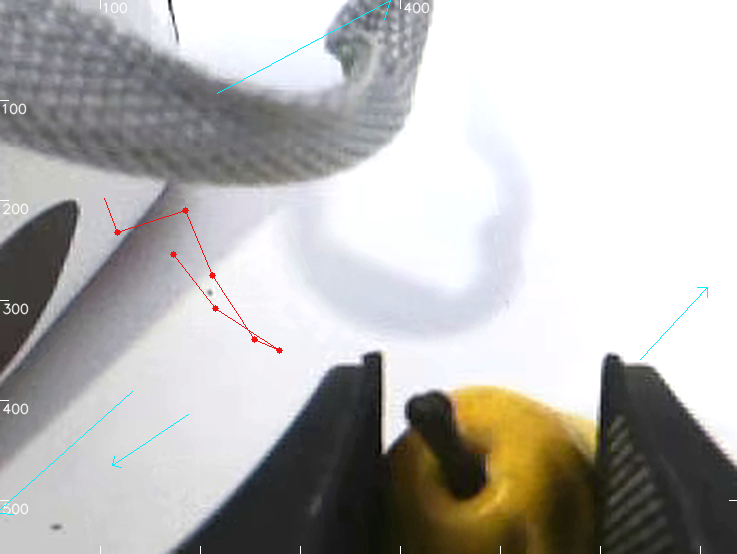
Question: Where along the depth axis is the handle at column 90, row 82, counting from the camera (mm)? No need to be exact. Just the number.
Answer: 112

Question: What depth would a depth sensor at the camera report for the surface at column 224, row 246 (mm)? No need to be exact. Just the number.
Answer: 304

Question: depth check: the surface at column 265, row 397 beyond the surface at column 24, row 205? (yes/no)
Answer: Yes.

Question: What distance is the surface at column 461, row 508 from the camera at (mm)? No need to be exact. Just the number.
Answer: 113

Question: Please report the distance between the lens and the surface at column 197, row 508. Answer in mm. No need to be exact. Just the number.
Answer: 233

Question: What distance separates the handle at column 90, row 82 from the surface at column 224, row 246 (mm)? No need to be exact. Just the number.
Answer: 192

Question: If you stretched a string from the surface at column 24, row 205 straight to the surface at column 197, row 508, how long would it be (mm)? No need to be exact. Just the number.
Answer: 73

